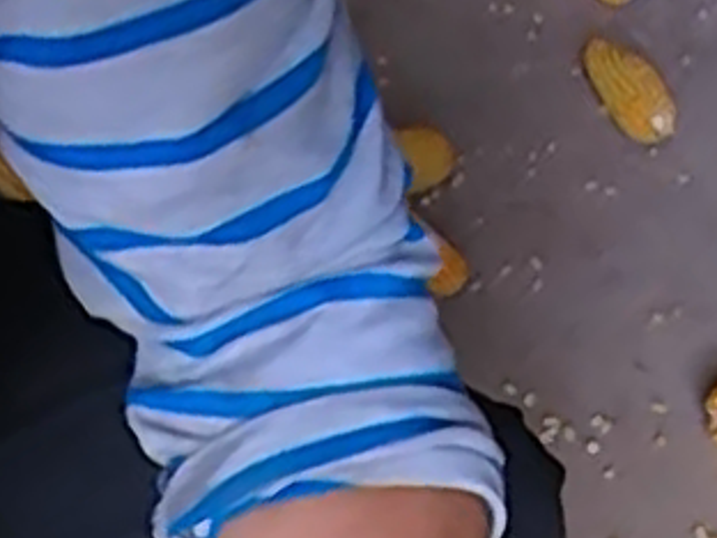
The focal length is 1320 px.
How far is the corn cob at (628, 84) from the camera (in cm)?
125.2
